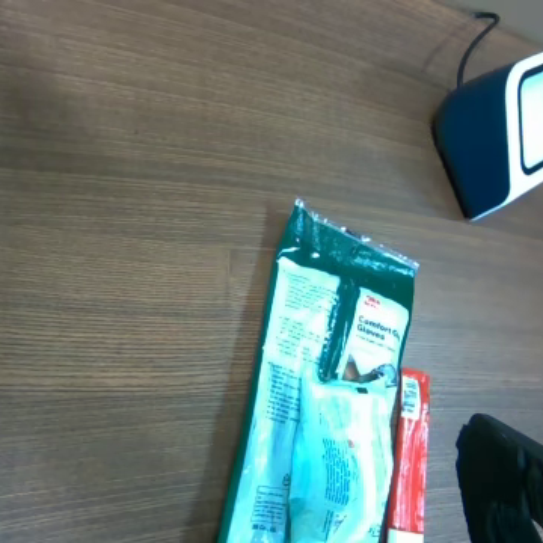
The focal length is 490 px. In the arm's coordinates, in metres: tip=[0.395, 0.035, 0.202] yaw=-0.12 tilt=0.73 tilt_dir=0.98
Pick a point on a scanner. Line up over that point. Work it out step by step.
Scanner: pixel (506, 134)
Where the gripper would land: (64, 388)
Gap right in the image ≈ 0.325 m
Gap up in the image ≈ 0.200 m
Image right, in the arm's axes = (cos(yaw), sin(yaw)) = (cos(-0.12), sin(-0.12)) = (0.993, -0.120)
Image up, in the arm's axes = (-sin(yaw), cos(yaw)) = (0.120, 0.993)
Move = gap right × image right + gap up × image up = 0.325 × (0.993, -0.120) + 0.200 × (0.120, 0.993) = (0.347, 0.160) m
Goal = tip + move = (0.395, 0.035) + (0.347, 0.160) = (0.742, 0.195) m
Length of the move = √(0.347² + 0.160²) = 0.382 m
Lined up before the move (within 0.02 m)? 0.382 ≥ 0.02, so no
